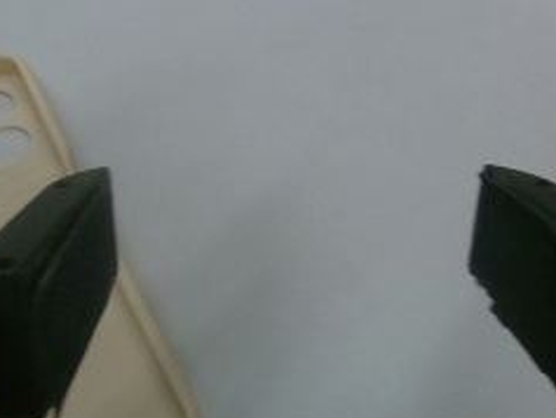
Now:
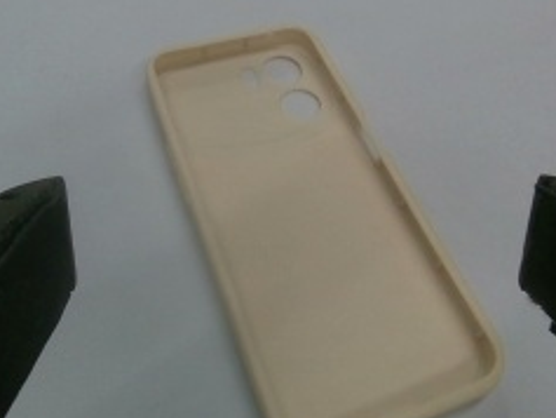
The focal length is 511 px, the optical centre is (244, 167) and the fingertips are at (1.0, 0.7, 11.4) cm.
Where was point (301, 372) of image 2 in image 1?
out of view
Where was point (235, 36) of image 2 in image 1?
out of view
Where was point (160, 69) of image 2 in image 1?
out of view
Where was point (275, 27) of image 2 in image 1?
out of view
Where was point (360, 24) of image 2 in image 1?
[92, 42]
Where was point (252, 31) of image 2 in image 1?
out of view
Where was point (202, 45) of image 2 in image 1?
out of view
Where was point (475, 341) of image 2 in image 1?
[173, 406]
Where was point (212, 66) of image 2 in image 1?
out of view
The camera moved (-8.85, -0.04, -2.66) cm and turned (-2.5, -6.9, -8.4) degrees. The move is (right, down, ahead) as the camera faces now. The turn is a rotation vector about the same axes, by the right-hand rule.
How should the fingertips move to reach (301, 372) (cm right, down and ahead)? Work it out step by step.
In image 1: out of view, so can't triangulate
Depth ≈ 16.7 cm
Right of the camera = (x − centre x) × depth ÷ focal length = (301 − 244) × 16.7 ÷ 511 = 1.9 cm
Down from the camera = (y − centre y) × depth ÷ focal length = (372 − 167) × 16.7 ÷ 511 = 6.7 cm
From the fingertips = (right, down, depth) − fingertips = (1.9, 6.7, 16.7) − (1.0, 0.7, 11.4) = (0.9, 6.0, 5.3) cm
Between the fingers? no
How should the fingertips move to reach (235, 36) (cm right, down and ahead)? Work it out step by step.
In image 1: out of view, so can't triangulate
Depth ≈ 23.6 cm
Right of the camera = (x − centre x) × depth ÷ focal length = (235 − 244) × 23.6 ÷ 511 = -0.4 cm
Down from the camera = (y − centre y) × depth ÷ focal length = (36 − 167) × 23.6 ÷ 511 = -6.1 cm
From the fingertips = (right, down, depth) − fingertips = (-0.4, -6.1, 23.6) − (1.0, 0.7, 11.4) = (-1.4, -6.8, 12.2) cm
Between the fingers? no
